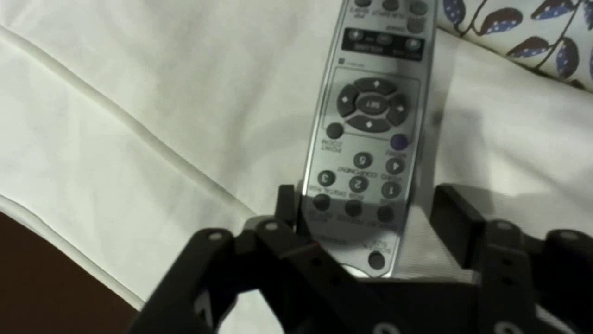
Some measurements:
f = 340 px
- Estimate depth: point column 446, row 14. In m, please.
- From where the picture was taken, point column 446, row 14 is about 0.17m away.
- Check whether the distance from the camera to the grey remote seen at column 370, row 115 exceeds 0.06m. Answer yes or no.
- yes
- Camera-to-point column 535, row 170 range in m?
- From the viewpoint of this photo, point column 535, row 170 is 0.16m away.
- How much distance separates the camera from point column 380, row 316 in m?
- The range from the camera to point column 380, row 316 is 0.07m.
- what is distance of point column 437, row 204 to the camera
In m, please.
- As far as I can tell, point column 437, row 204 is 0.16m from the camera.
